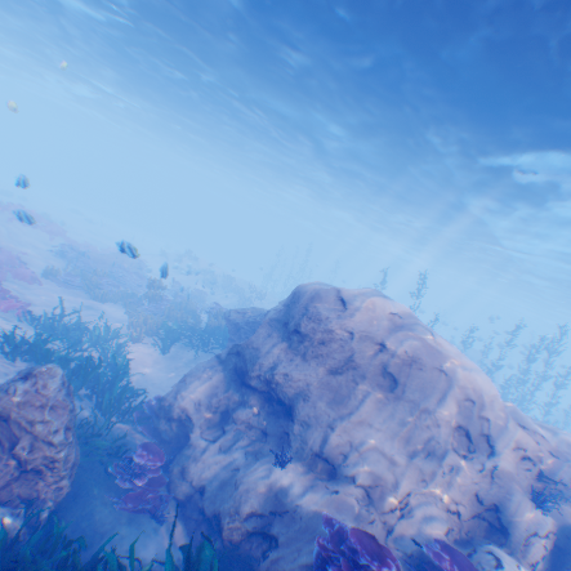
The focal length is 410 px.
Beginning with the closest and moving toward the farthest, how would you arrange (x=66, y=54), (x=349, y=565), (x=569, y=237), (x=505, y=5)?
(x=349, y=565), (x=505, y=5), (x=569, y=237), (x=66, y=54)

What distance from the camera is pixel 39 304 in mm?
16571

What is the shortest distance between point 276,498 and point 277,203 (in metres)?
60.9

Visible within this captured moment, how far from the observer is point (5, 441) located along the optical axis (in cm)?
704

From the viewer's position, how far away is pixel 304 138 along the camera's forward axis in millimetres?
26559

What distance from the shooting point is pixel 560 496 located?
8895mm

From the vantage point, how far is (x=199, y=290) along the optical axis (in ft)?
98.1

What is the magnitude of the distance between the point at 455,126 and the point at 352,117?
16.8ft

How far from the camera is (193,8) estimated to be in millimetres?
16264

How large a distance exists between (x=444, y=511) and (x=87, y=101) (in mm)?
52785

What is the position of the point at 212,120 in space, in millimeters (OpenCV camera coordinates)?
(-5588, -12177, 31895)

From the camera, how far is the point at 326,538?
6.18 metres

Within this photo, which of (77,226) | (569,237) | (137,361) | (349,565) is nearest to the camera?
(349,565)

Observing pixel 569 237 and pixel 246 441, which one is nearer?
pixel 246 441

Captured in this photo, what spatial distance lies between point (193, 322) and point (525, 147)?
48.6 ft

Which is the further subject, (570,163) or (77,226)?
(77,226)

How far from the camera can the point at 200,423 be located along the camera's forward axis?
33.3 ft

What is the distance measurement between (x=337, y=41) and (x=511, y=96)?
5.74 m

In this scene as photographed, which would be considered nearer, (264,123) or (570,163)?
(570,163)

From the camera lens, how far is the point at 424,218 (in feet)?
112

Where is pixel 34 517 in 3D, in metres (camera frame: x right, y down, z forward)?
(-4.53, 4.18, 6.89)

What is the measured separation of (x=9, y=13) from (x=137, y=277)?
18.3m

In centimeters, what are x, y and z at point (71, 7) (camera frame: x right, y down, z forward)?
(-1064, -1364, 2128)
